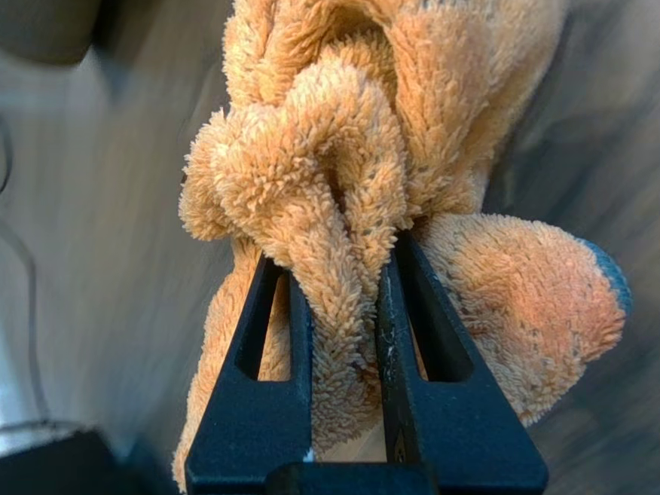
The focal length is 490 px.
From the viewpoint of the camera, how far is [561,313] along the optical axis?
0.353ft

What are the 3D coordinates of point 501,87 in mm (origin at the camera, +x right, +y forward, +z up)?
(36, 103, 33)

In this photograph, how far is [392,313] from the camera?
0.09m

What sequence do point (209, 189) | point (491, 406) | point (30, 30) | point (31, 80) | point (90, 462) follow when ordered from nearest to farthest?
point (491, 406), point (209, 189), point (30, 30), point (90, 462), point (31, 80)

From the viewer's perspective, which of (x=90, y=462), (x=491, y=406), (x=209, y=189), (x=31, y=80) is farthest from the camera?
(x=31, y=80)

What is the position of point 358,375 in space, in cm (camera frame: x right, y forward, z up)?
(0.6, 10.5, -2.7)

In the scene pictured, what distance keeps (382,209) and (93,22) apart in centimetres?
38.6

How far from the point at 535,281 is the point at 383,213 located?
0.128ft

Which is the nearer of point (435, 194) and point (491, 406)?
point (491, 406)

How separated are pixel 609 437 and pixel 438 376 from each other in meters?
0.09

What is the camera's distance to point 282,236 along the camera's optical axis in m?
0.09

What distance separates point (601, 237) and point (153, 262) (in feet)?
1.04

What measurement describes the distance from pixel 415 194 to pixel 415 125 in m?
0.01

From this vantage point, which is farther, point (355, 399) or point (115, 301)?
point (115, 301)

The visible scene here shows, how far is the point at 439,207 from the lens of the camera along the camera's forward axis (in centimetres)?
11.3

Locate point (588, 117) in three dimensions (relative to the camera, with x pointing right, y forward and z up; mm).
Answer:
(74, 142, 37)

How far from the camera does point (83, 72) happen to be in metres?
0.43

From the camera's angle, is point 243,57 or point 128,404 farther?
point 128,404

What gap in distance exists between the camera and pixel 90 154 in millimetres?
440

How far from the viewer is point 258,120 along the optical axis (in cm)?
8.8

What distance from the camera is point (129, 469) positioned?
0.46 meters

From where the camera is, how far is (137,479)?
1.464 ft

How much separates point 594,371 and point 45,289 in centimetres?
64.0
